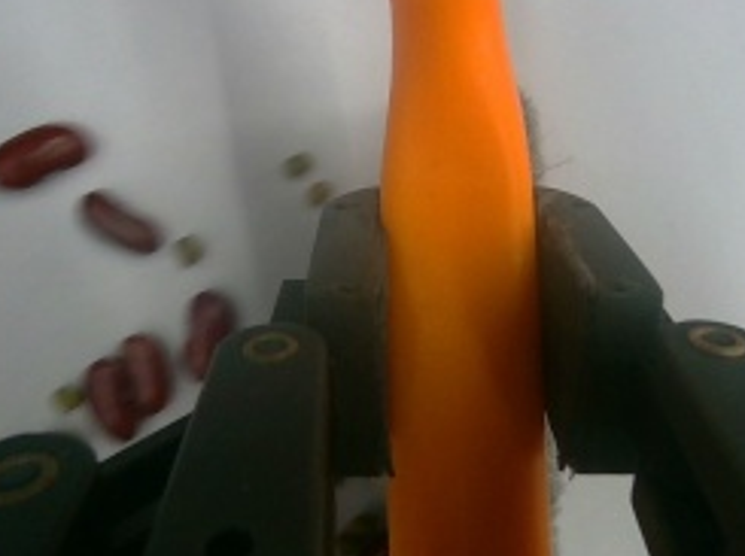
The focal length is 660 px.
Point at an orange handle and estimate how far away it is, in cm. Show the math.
Location: (454, 116)
Edges: (388, 254), (537, 250)
Size in the image = √((537 − 388)² + (254 − 250)²) = 149 px
True size ≈ 1.9 cm
Distance = focal length × true size / size in the image = 660 × 1.9 / 149 = 8.4 cm
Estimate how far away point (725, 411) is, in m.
0.061
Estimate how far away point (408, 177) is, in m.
0.082
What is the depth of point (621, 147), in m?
0.173
